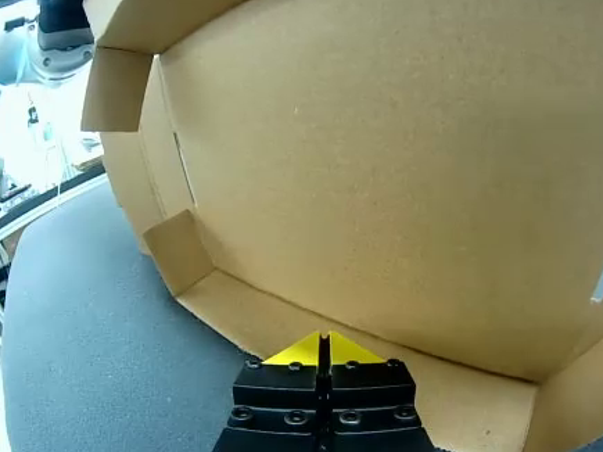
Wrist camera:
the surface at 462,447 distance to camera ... 2.5 inches
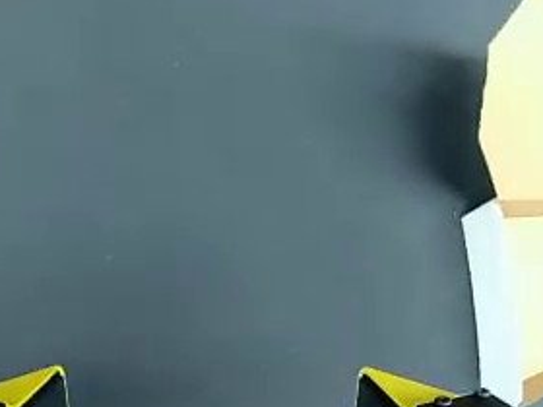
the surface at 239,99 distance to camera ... 10.7 inches
